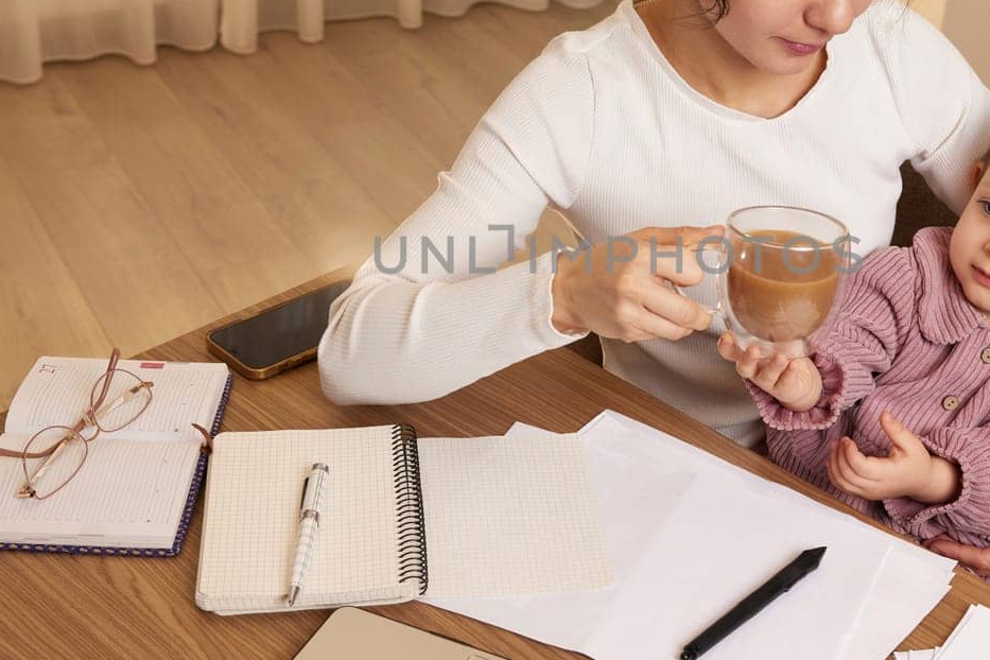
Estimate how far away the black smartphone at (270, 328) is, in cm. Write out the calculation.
Edge pixels: (207, 339), (349, 283)
Real size across the view ≈ 13.6 cm
Apparent size = √((349 - 207)² + (339 - 283)²) = 153 px
Focal length ≈ 1530 px
Distance from the camera = focal length · real size / apparent size = 1530 · 13.6 / 153 = 136.0 cm
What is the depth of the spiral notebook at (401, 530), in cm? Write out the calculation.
Edge pixels: (199, 533), (598, 512)
Real size across the view ≈ 30.7 cm
Apparent size = √((598 - 199)² + (533 - 512)²) = 400 px
Distance from the camera = focal length · real size / apparent size = 1530 · 30.7 / 400 = 117.4 cm
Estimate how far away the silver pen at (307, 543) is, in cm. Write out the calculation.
Edge pixels: (319, 462), (292, 608)
Real size across the view ≈ 11.1 cm
Apparent size = √((319 - 292)² + (608 - 462)²) = 148 px
Distance from the camera = focal length · real size / apparent size = 1530 · 11.1 / 148 = 114.8 cm
